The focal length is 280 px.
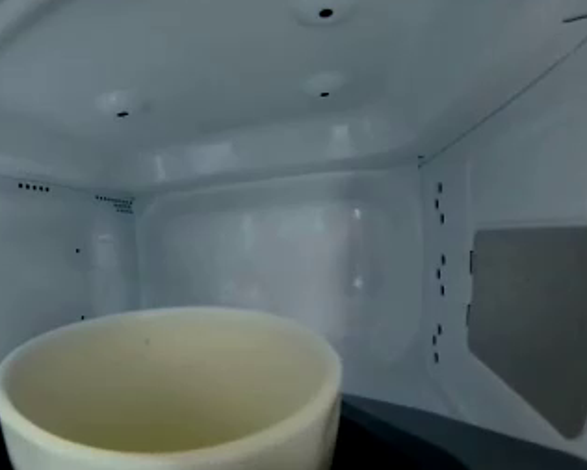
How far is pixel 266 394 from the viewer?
0.094m

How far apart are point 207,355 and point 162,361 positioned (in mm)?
17

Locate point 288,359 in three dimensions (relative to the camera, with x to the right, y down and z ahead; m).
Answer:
(0.000, 0.040, 0.089)

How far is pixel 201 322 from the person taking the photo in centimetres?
9.4

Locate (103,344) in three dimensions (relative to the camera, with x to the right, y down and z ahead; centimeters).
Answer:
(-6.3, 3.8, 7.6)

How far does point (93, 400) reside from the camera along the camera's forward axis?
0.071 m

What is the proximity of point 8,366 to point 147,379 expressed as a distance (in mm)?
51

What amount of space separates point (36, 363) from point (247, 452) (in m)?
0.068

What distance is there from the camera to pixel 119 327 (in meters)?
0.081

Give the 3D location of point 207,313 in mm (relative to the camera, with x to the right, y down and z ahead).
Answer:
(-30, 28, 95)

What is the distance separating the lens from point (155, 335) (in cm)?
8.8

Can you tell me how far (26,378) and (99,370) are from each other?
2.8 centimetres

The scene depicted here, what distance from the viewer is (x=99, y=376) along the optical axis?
7.4 centimetres

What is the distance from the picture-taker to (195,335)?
3.68 inches

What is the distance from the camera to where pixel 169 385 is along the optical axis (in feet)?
0.292

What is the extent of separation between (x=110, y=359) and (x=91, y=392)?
0.048 feet

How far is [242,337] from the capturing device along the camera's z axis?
3.76 inches
